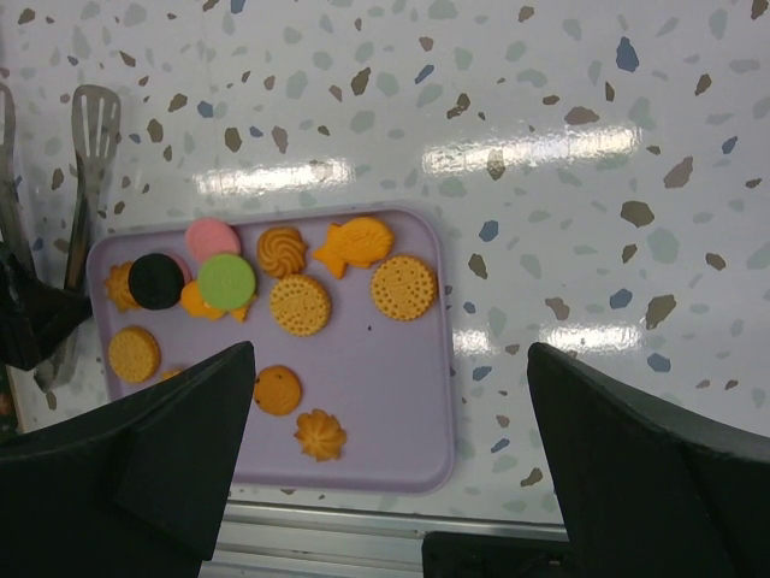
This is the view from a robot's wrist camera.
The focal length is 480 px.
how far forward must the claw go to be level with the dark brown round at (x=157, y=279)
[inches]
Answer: 6.6in ahead.
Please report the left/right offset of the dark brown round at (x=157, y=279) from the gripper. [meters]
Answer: Approximately 0.189m to the left.
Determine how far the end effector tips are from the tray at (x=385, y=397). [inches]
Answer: Roughly 8.9in.
